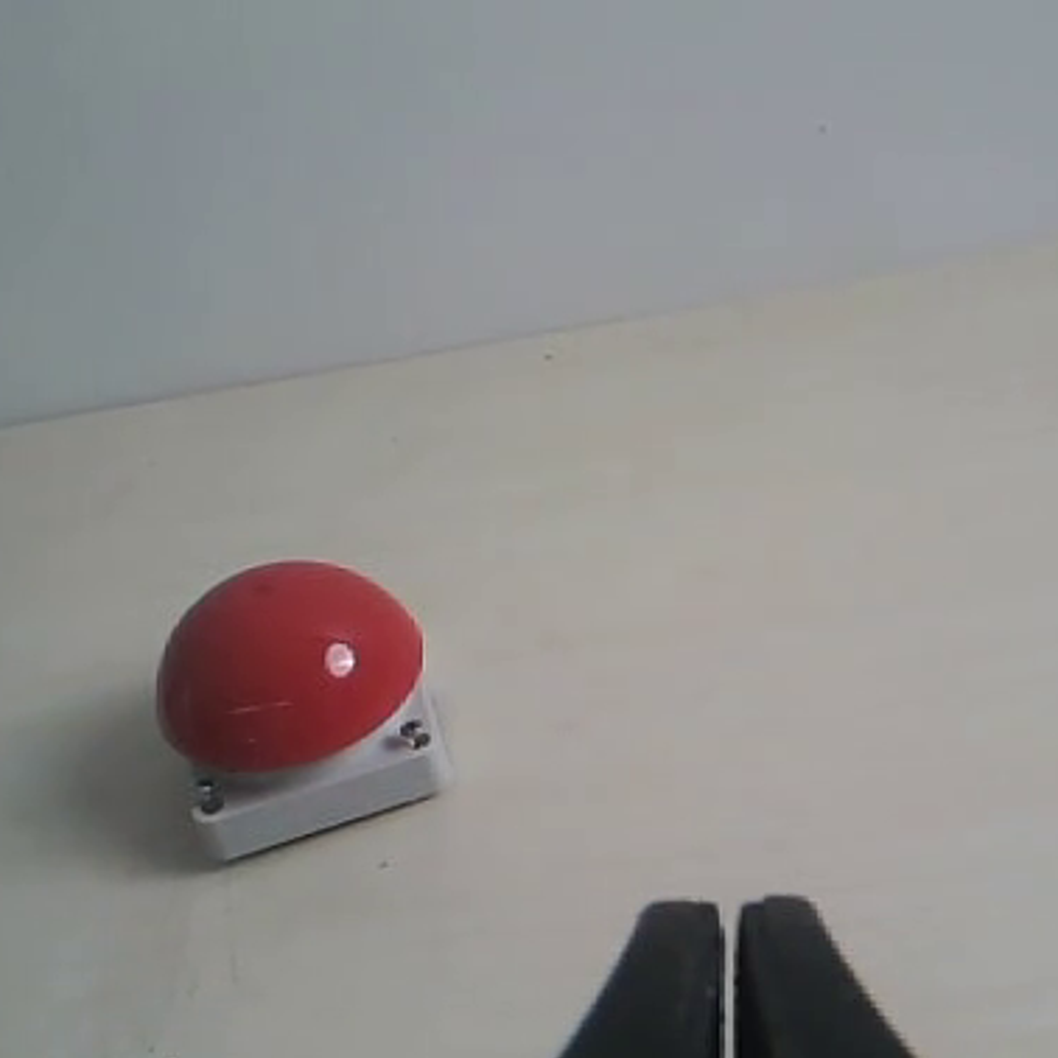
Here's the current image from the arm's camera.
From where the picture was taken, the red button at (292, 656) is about 44cm away.
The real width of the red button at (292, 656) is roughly 8cm.
